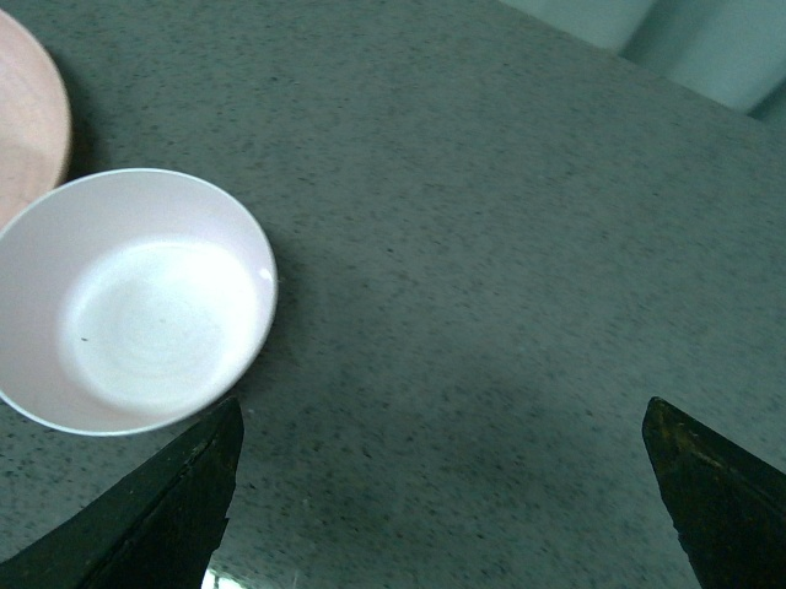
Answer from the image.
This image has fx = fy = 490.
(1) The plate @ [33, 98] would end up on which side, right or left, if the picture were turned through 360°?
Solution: left
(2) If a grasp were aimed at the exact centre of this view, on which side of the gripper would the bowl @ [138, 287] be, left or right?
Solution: left
